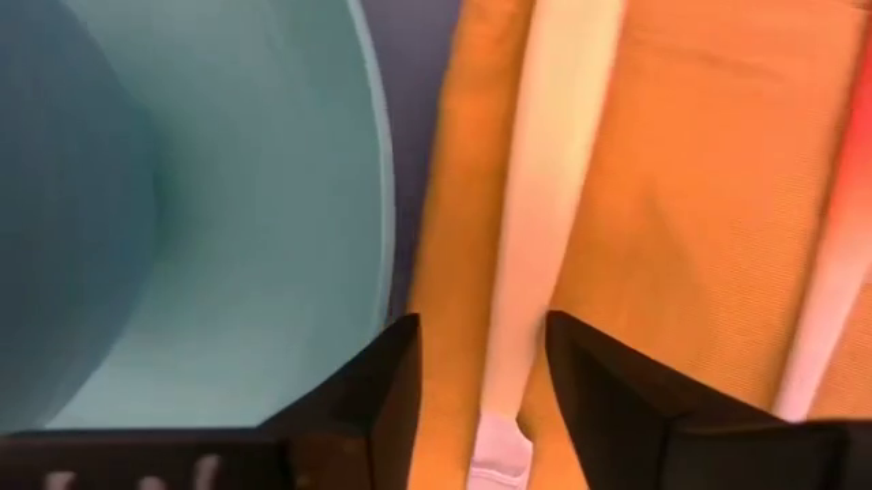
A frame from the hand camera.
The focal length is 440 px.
For the arm to point straight at the yellow-orange napkin @ (681, 206), its up/down shift in the gripper's own frame is 1.2 in up.
The Euclidean distance from the gripper fingertips to the pale utensil handle @ (545, 206) is 1.3 in.
Judging by the wrist camera, the tool tip reaches alignment with the reddish handle @ (845, 206) by moving up.
